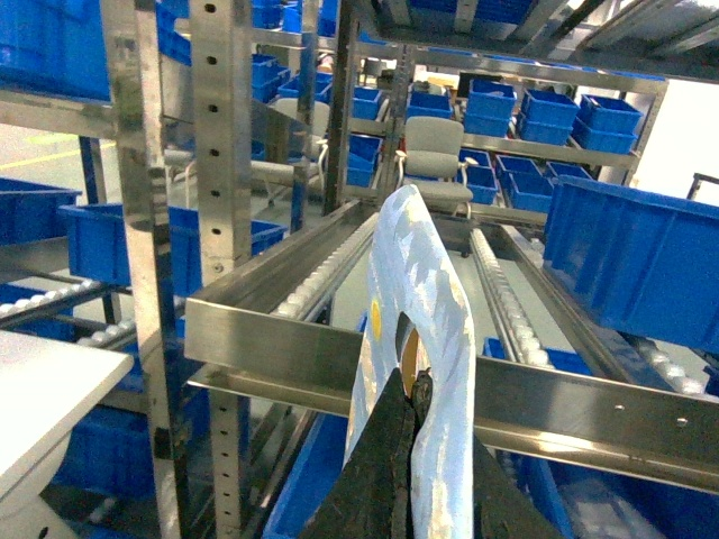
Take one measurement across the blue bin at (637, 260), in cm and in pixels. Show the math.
True size ≈ 17.8 cm
Edges: (623, 331), (652, 193)
Size in the image = √((652 - 623)² + (331 - 193)²) = 141 px
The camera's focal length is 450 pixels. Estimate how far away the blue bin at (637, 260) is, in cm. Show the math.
Distance from the camera = focal length · true size / size in the image = 450 · 17.8 / 141 = 56.8 cm
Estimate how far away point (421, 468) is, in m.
0.077
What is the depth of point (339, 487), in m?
0.066
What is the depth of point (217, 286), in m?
0.527
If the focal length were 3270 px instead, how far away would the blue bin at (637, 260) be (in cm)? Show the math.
Distance from the camera = focal length · true size / size in the image = 3270 · 17.8 / 141 = 412.8 cm
